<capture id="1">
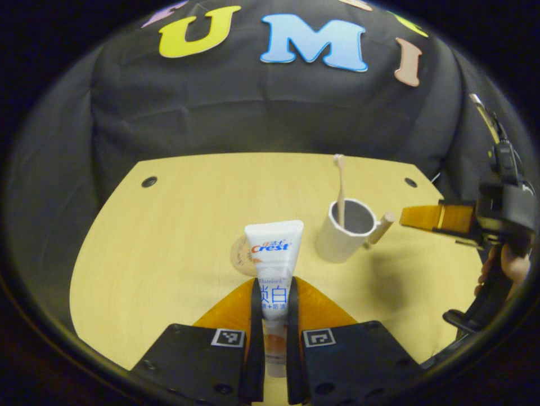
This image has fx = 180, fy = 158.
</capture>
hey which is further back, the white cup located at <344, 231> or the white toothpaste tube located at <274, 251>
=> white cup
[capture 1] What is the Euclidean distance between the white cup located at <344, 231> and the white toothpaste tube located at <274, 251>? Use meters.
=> 0.170
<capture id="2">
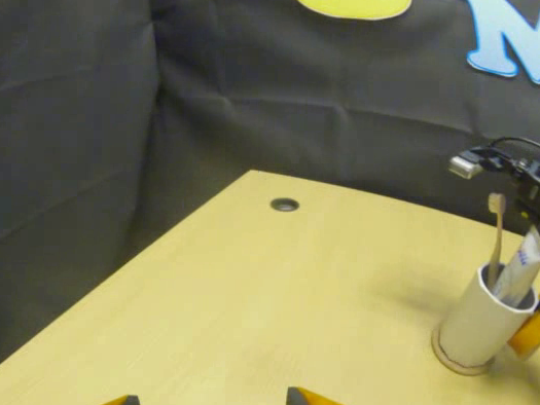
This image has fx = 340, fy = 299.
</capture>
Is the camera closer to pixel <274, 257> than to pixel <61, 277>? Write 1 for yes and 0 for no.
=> 1
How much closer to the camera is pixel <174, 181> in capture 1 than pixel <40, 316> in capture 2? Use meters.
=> 0.081
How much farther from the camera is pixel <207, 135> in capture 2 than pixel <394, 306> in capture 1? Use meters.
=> 0.664
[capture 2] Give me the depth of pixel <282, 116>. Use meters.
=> 0.811
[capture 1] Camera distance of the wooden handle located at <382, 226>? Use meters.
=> 0.292
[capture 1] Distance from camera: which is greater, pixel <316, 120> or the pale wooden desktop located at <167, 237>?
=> pixel <316, 120>
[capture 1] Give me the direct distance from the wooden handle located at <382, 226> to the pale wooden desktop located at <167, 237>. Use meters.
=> 0.469
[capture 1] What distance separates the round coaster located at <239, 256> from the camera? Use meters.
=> 0.347
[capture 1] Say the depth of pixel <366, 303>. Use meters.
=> 0.264
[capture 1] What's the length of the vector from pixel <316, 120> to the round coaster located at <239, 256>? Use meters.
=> 0.626
